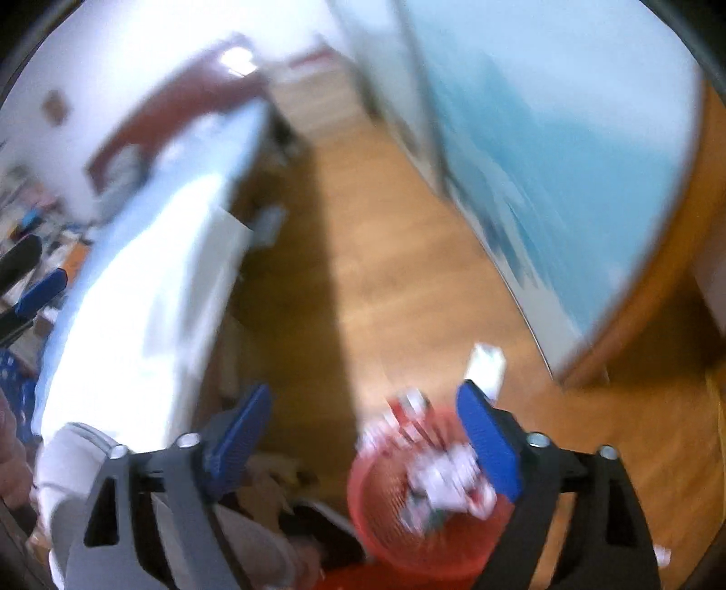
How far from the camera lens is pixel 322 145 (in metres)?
1.758

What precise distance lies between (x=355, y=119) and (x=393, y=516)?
2133 millimetres

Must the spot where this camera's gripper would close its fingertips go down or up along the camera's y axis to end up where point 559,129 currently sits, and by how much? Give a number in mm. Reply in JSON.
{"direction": "up", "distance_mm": 307}

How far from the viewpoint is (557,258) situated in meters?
0.435

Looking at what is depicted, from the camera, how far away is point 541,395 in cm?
60.0

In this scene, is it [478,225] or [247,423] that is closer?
[247,423]

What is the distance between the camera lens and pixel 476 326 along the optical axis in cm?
75.1

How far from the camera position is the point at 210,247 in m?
0.533

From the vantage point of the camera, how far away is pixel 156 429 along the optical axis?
0.272 meters

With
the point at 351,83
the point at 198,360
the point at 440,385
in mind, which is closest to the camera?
the point at 198,360

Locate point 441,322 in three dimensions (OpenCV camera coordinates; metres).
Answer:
(0.231, 0.027, 0.790)

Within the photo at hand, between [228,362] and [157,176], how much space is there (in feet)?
5.463

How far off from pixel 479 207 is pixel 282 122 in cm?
157.2

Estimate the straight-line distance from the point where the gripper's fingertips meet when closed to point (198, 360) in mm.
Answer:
354

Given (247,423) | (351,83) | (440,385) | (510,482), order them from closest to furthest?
1. (510,482)
2. (247,423)
3. (440,385)
4. (351,83)

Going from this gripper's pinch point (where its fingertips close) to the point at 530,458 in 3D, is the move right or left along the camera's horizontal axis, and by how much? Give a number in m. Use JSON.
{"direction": "right", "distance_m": 0.049}

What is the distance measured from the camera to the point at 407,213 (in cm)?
107.5

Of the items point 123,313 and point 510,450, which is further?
point 123,313

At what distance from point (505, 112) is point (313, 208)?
107.3 cm

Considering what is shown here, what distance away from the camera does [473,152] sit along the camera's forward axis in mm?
596

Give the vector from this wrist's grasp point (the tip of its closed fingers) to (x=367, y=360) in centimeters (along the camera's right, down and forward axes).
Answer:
(1.4, 9.9, 67.1)

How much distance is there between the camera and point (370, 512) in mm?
395

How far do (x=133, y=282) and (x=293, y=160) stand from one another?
65.38 inches

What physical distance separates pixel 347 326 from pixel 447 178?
25.64 inches

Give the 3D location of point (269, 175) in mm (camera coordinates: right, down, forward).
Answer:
(-651, -970, 1722)

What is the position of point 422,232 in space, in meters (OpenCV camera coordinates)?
(0.226, -0.302, 0.997)
